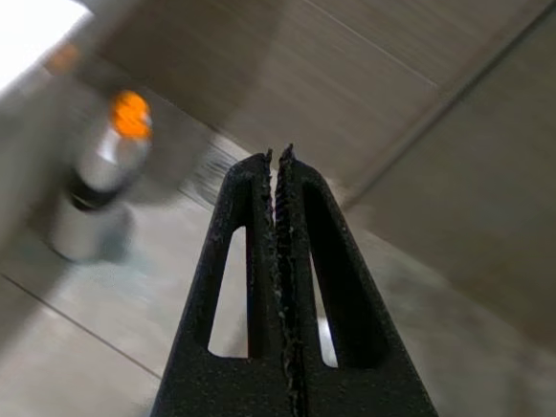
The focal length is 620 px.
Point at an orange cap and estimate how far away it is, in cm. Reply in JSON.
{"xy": [133, 120], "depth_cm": 54.8}
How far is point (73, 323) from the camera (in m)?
0.718
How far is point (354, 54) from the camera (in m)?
0.716
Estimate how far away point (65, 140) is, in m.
0.745
